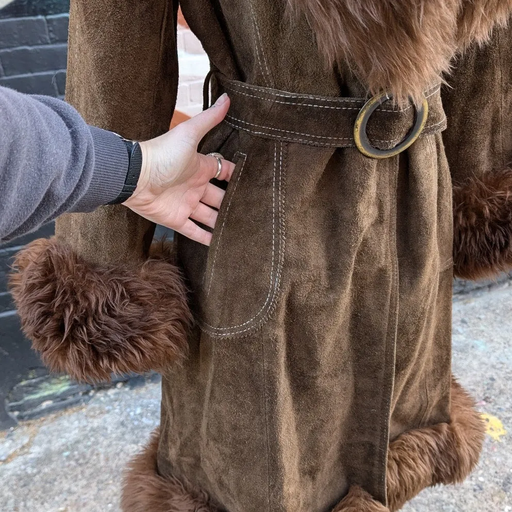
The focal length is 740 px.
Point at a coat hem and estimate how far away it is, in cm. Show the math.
Location: (402, 467)
Endpoints: (121, 500), (479, 449)
Span in the image = sqrt((479 - 121)**2 + (500 - 449)**2) = 362 px
True span ~ 49.6 cm
Depth = focal length * true span / span in the image = 740 * 49.6 / 362 = 101.4 cm
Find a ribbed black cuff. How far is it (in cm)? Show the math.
Location: (104, 170)
Endpoints: (95, 209), (114, 133)
Span in the image = sqrt((114 - 95)**2 + (209 - 133)**2) = 78 px
True span ~ 7.8 cm
Depth = focal length * true span / span in the image = 740 * 7.8 / 78 = 74.0 cm
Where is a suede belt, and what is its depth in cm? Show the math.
Location: (321, 116)
Endpoints: (230, 108), (445, 127)
Span in the image = sqrt((445 - 230)**2 + (127 - 108)**2) = 216 px
True span ~ 23.1 cm
Depth = focal length * true span / span in the image = 740 * 23.1 / 216 = 79.1 cm
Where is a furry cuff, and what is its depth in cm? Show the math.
Location: (100, 312)
Endpoints: (11, 290), (185, 332)
Span in the image = sqrt((185 - 11)**2 + (332 - 290)**2) = 179 px
True span ~ 20.6 cm
Depth = focal length * true span / span in the image = 740 * 20.6 / 179 = 85.2 cm
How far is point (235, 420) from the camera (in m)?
0.873
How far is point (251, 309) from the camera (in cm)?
82.0
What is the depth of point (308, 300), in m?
0.825
